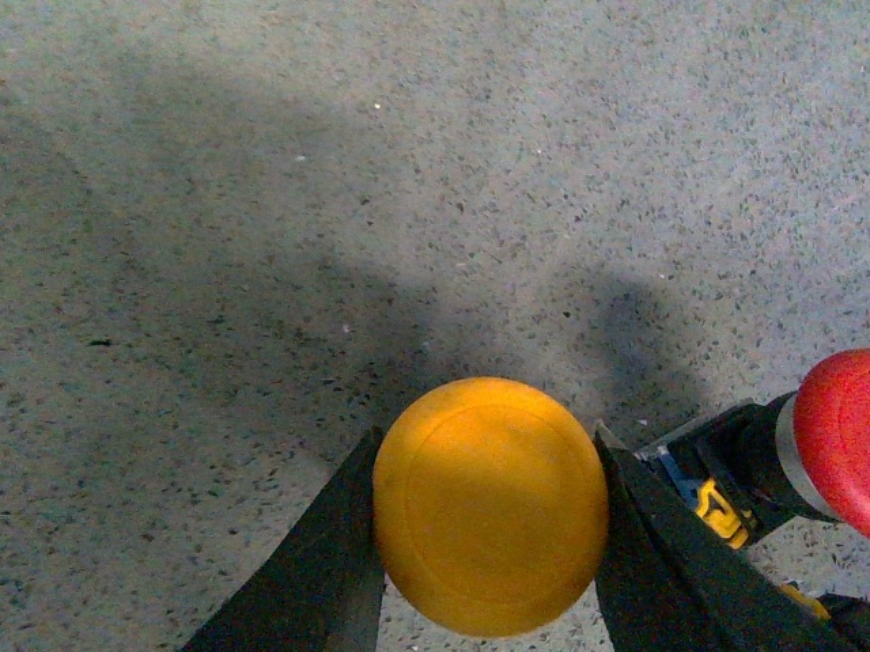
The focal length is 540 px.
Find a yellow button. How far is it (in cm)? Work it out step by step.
Location: (488, 505)
Edge pixels: (374, 508), (608, 508)
Size in pixels = 608 - 374 = 234 px
Real size ≈ 3.6 cm
Distance = focal length * real size / size in pixels = 540 * 3.6 / 234 = 8.3 cm
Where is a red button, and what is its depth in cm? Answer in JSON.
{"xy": [839, 433], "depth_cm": 9.8}
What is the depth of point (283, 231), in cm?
19.1
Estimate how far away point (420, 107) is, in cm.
21.8
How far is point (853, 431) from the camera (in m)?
0.098
